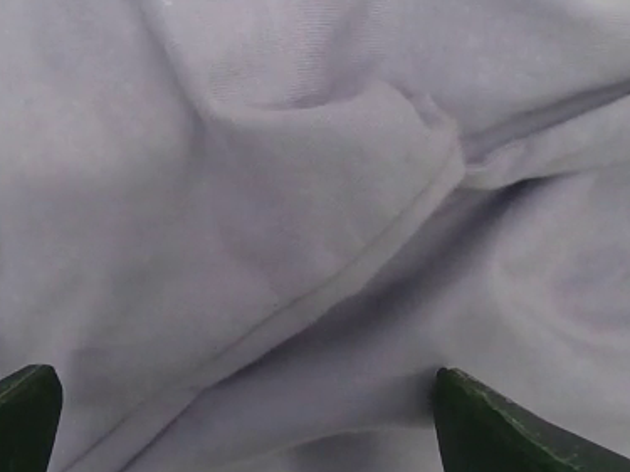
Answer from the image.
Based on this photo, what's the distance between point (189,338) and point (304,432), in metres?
0.039 metres
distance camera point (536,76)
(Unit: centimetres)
17.5 centimetres
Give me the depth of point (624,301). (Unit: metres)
0.182 metres
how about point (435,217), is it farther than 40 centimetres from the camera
no
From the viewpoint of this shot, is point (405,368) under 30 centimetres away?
yes
